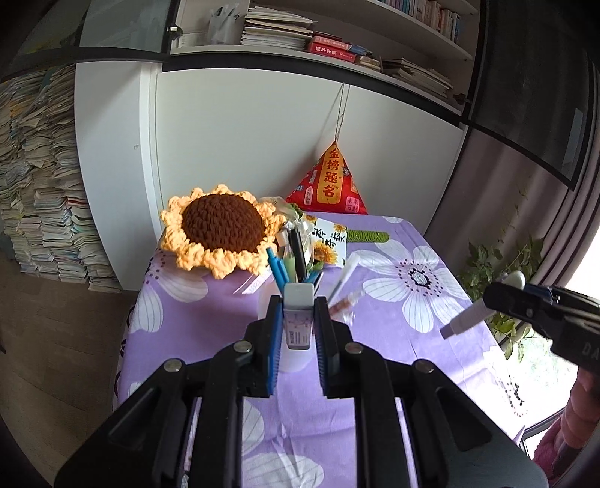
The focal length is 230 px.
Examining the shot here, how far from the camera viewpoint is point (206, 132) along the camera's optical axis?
525 mm

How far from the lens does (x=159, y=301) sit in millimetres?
269

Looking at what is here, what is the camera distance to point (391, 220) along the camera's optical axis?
0.56m

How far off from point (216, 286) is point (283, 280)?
14.9 centimetres

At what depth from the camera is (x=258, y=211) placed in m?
0.40

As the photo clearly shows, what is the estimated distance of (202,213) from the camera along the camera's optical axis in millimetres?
314

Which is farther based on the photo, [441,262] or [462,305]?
[441,262]

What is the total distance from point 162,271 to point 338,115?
1.905 ft

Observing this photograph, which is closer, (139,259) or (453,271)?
(139,259)

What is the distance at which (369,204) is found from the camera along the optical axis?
2.614ft

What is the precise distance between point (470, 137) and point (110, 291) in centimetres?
170.5

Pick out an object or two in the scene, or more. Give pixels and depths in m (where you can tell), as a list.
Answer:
- cup [267, 300]
- flat white stick [298, 319]: 0.120 m

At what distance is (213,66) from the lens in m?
0.42

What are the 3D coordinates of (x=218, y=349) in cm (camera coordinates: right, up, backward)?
(-9.7, -12.3, -23.9)

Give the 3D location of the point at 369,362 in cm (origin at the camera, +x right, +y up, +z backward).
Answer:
(2.4, -4.1, -7.1)

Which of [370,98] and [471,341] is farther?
[370,98]

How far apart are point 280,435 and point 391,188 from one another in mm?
798

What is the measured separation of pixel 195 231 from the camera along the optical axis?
1.004 ft
